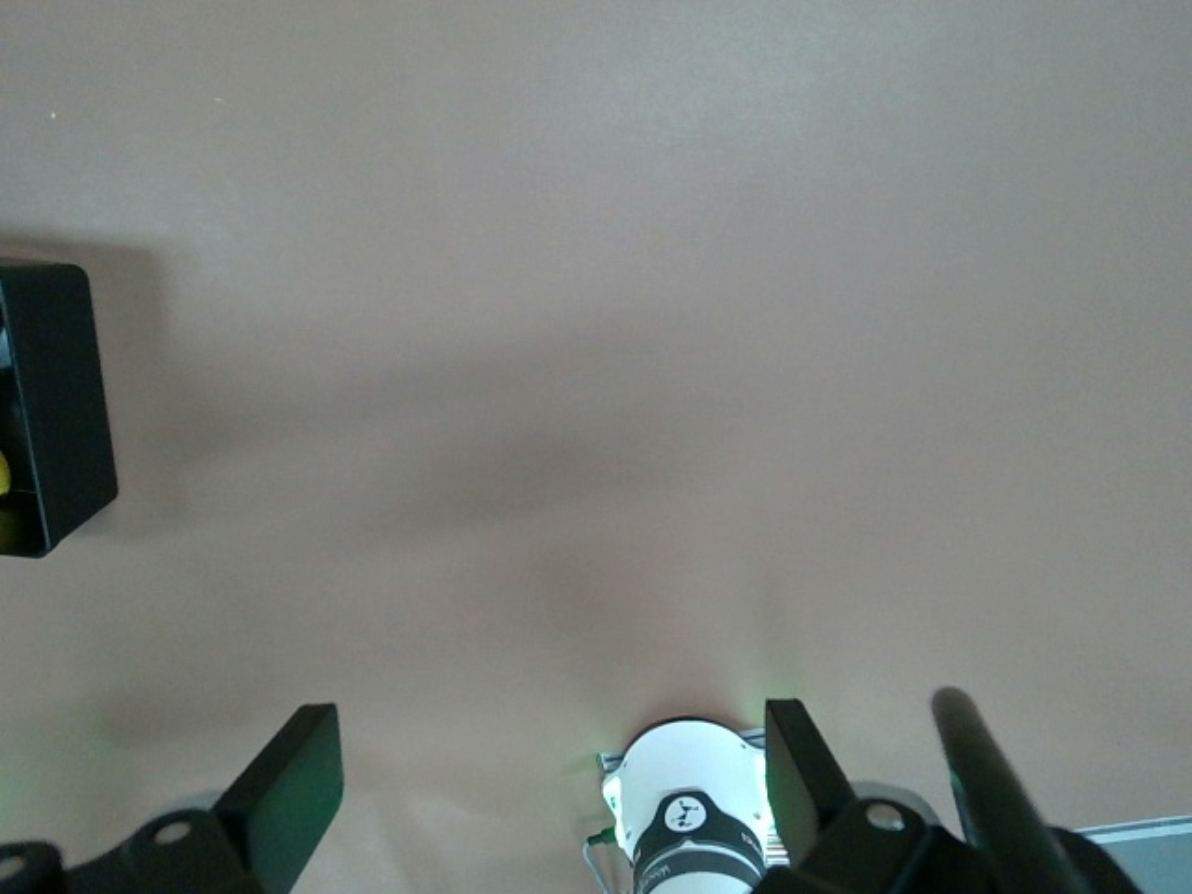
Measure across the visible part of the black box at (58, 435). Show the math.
Actual size ≈ 23.0 cm
Endpoints: (58, 265), (58, 541)
Size in the image = 541 - 265 = 276 px
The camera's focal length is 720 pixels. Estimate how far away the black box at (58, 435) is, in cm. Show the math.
Distance = focal length * actual size / size in the image = 720 * 23.0 / 276 = 60.0 cm
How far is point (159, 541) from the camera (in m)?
0.706
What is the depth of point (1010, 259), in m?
0.580
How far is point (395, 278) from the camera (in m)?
0.609
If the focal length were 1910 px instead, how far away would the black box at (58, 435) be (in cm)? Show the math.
Distance = focal length * actual size / size in the image = 1910 * 23.0 / 276 = 159.2 cm
